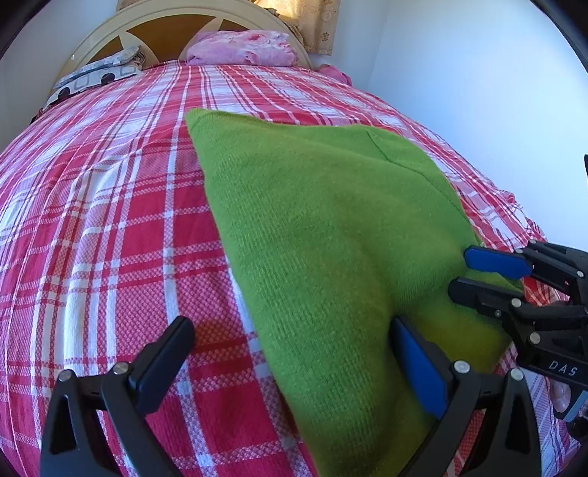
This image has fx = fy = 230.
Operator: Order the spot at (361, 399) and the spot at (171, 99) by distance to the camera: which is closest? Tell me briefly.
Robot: Going with the spot at (361, 399).
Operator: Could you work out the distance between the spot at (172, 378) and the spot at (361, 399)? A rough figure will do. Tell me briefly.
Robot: 8 cm
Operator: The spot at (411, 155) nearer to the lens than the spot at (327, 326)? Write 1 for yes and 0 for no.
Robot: 0
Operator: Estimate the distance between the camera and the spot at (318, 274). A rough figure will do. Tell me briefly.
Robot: About 9 cm.
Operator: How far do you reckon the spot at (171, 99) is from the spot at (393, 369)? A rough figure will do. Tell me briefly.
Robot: ~54 cm
